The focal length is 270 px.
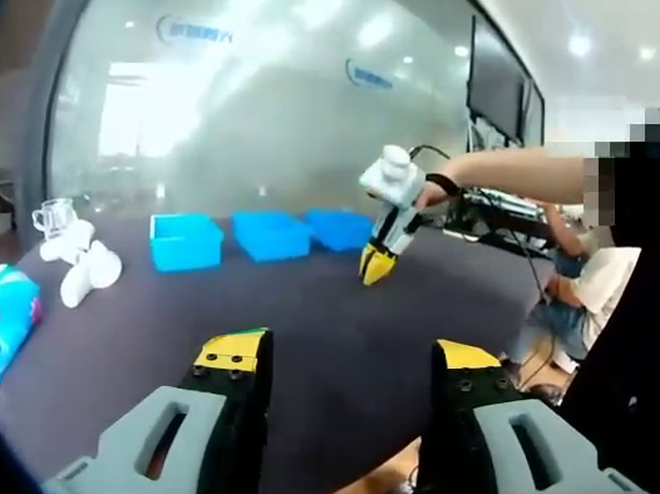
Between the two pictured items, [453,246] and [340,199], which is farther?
[340,199]

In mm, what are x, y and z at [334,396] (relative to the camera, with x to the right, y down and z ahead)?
(1, 120, 189)

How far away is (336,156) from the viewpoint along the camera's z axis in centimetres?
88.2

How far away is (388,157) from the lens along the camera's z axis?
1.052 ft

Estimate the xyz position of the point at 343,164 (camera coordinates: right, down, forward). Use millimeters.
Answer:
(44, -289, 909)

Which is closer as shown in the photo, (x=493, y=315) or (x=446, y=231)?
(x=493, y=315)

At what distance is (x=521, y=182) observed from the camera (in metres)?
0.285

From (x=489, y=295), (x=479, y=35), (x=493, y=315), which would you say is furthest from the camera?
(x=479, y=35)

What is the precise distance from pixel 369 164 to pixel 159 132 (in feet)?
2.439

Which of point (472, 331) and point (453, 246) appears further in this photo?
point (453, 246)

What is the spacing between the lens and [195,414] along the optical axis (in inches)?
2.21

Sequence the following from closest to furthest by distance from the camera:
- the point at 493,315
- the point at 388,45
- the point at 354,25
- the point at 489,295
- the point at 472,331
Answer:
the point at 472,331, the point at 493,315, the point at 489,295, the point at 354,25, the point at 388,45

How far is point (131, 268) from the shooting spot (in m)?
0.331

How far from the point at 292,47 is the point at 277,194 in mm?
477

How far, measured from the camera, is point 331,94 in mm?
785

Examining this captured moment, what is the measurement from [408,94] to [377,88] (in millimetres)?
195

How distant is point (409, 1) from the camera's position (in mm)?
787

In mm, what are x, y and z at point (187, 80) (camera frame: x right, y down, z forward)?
(-389, -419, 525)

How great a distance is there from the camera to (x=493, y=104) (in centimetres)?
72.1

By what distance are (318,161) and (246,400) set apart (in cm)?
84.7

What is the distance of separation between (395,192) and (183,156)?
571mm

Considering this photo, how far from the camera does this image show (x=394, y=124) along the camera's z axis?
985mm

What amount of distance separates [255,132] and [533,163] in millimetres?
687
